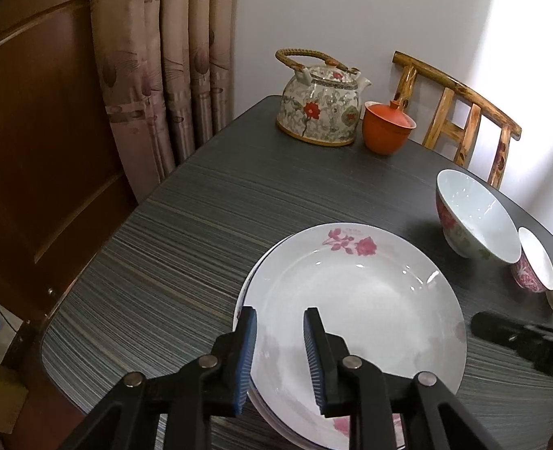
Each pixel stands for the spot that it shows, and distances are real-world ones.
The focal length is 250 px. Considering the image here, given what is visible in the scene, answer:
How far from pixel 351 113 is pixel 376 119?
1.54 inches

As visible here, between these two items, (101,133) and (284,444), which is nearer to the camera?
(284,444)

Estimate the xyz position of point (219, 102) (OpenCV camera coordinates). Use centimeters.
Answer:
(-18.9, -40.9, 74.6)

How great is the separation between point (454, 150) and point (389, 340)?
641mm

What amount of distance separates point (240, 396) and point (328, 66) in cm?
39.3

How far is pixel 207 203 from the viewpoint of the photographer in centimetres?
25.4

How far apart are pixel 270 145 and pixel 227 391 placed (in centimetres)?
32.6

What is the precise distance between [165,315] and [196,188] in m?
0.148

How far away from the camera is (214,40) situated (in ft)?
1.909

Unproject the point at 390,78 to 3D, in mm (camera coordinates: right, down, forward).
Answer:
(297, -395, 531)

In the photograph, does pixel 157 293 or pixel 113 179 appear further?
pixel 113 179

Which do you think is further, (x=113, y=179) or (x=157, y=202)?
(x=113, y=179)

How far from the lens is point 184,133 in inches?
26.68

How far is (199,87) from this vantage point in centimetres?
64.9

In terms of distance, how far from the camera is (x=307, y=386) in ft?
0.436

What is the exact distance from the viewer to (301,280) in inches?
7.10

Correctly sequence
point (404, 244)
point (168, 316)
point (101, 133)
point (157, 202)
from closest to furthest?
point (168, 316)
point (404, 244)
point (157, 202)
point (101, 133)

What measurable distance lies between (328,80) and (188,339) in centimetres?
34.9

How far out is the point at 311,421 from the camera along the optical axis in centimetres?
10.8

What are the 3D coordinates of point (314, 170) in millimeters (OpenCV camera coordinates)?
(49, -71, 315)

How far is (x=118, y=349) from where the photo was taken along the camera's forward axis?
0.145 metres

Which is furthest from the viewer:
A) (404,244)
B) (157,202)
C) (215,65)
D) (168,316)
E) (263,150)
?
(215,65)

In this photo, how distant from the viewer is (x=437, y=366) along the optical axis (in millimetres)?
135
